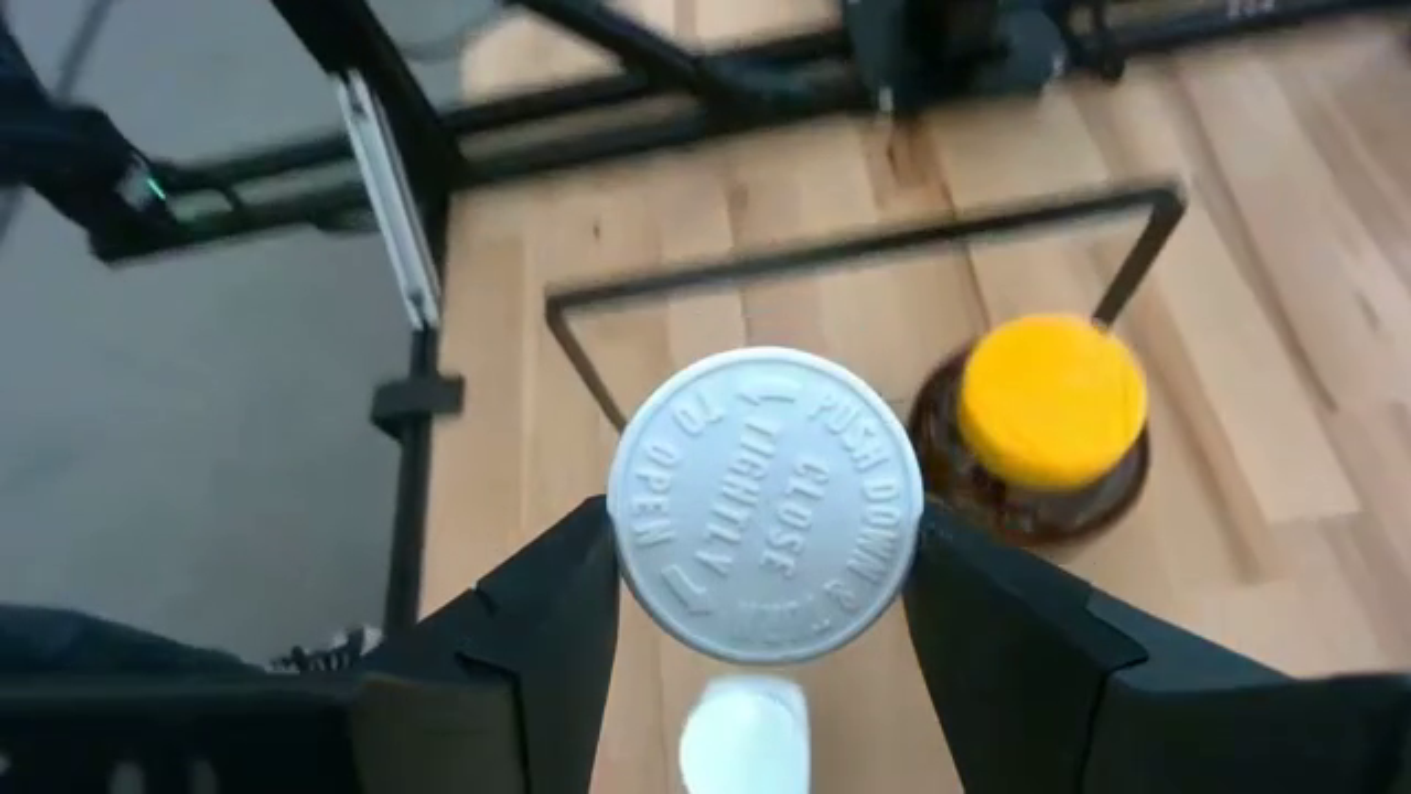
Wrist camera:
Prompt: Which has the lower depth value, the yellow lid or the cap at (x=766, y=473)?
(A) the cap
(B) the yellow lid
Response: (A)

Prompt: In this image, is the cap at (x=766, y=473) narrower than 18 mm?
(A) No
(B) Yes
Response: (A)

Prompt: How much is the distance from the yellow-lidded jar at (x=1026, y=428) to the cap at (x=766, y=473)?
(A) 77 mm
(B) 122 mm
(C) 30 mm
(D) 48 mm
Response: (B)

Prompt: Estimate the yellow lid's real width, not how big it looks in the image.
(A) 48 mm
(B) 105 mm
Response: (A)

